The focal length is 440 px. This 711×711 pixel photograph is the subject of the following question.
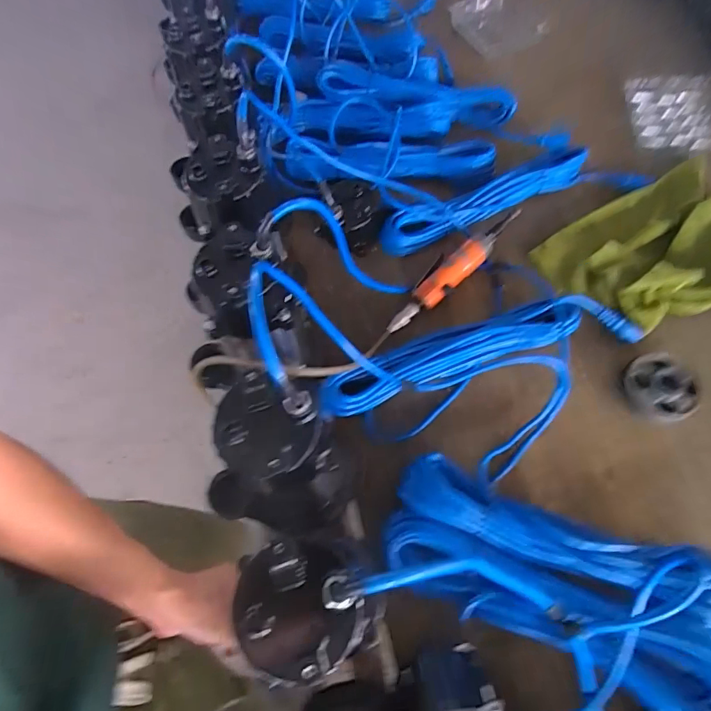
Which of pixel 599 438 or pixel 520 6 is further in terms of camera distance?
pixel 520 6

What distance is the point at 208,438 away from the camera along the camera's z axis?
4.580 ft

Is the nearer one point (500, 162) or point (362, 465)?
point (362, 465)

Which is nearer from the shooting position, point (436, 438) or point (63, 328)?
point (436, 438)

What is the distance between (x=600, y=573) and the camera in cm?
46.0

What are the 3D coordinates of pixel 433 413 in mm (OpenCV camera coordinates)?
(103, 76, 579)

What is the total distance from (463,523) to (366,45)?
2.974ft

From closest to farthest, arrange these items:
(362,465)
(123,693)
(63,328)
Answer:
(123,693)
(362,465)
(63,328)

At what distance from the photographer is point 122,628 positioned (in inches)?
16.69

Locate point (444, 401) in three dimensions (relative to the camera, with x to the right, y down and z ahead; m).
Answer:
(0.117, 0.060, 0.581)

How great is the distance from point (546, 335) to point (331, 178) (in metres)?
0.445

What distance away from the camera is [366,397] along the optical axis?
0.550m

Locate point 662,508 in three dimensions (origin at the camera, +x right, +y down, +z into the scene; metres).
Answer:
(0.369, 0.184, 0.530)

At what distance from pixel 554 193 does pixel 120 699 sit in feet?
2.947

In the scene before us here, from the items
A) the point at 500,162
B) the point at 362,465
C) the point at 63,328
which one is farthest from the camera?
the point at 63,328

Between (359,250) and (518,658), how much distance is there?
0.579 meters

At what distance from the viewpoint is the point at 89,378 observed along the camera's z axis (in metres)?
1.747

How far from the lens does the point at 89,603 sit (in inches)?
15.93

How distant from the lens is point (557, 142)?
0.723m

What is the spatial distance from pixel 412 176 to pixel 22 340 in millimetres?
2008

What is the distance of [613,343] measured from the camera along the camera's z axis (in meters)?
0.599

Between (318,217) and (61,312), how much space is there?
1.925 metres

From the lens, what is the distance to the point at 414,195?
0.684 m
